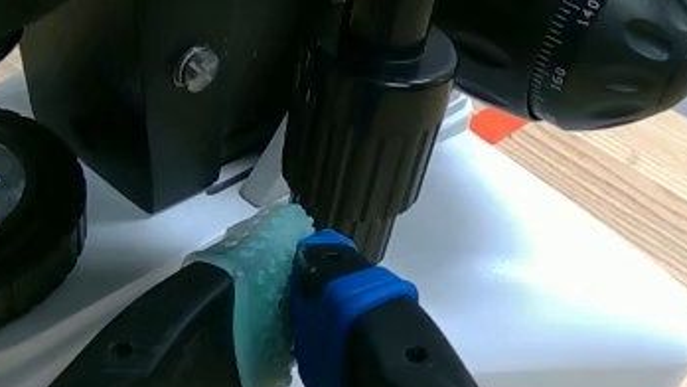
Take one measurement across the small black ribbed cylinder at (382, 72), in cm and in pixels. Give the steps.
Actual span: about 2.5 cm
Edge pixels: (308, 49), (451, 94)
Apparent span = sqrt((451 - 308)^2 + (94 - 49)^2) = 150 px
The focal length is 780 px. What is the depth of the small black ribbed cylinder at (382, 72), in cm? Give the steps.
Distance = focal length * actual span / apparent span = 780 * 2.5 / 150 = 13.0 cm
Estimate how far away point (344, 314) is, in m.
0.101
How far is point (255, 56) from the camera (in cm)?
16.2
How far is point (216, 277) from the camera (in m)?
0.106
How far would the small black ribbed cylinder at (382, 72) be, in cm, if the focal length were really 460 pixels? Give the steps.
Distance = focal length * actual span / apparent span = 460 * 2.5 / 150 = 7.7 cm
